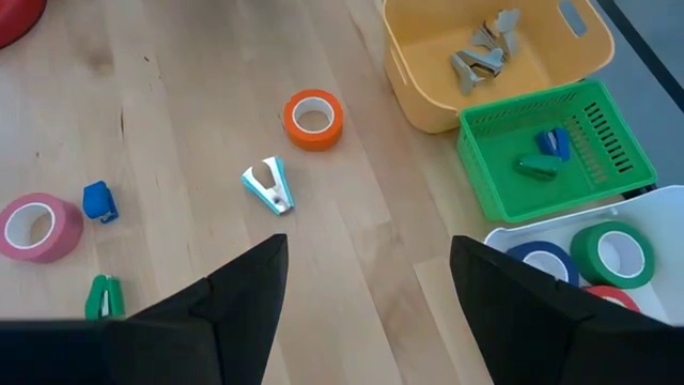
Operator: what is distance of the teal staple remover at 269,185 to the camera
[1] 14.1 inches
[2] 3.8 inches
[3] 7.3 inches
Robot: 1
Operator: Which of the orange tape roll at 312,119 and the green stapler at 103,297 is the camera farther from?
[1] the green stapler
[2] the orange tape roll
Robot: 2
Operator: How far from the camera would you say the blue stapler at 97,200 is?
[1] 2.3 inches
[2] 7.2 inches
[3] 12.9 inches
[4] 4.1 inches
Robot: 3
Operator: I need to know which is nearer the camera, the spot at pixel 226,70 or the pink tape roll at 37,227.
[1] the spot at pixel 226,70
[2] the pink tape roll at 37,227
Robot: 2
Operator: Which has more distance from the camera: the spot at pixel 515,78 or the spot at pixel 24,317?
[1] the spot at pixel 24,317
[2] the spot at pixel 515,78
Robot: 2
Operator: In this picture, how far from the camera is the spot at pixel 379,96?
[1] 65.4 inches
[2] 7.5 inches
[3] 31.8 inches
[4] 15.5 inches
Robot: 4
